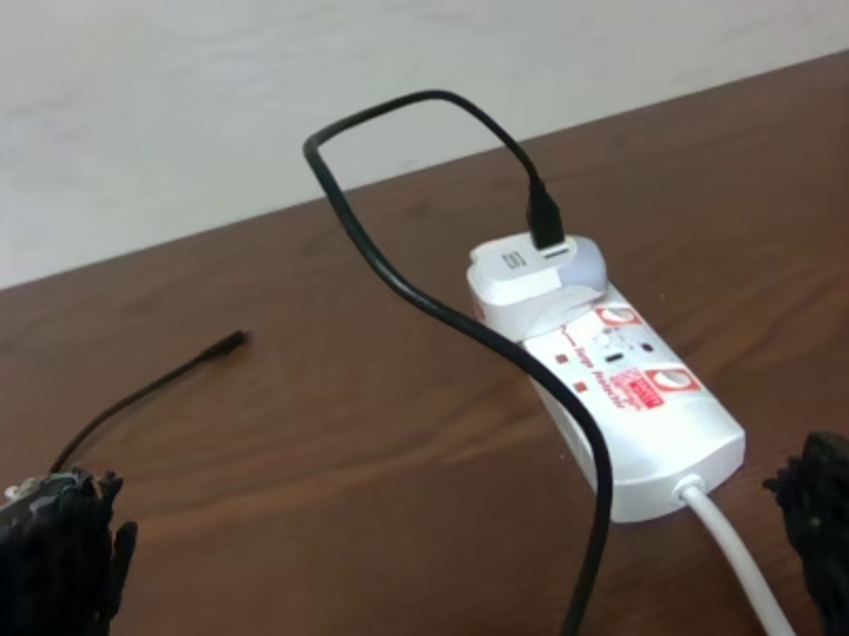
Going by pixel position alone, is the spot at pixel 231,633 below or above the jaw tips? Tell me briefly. In the image, the spot at pixel 231,633 is below the jaw tips.
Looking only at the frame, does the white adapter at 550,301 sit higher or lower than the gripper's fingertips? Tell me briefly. In the frame, the white adapter at 550,301 appears higher than the gripper's fingertips.
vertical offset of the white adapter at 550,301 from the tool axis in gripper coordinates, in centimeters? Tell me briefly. The gripper should go 8.8 centimeters down.
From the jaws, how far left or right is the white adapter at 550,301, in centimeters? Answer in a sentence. The sideways correction needed to align the end effector with the white adapter at 550,301 is 6.1 centimeters right.
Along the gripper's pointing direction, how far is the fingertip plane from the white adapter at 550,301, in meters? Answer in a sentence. In the gripper's forward direction, the gap from the tips to the white adapter at 550,301 measures 0.234 meters.
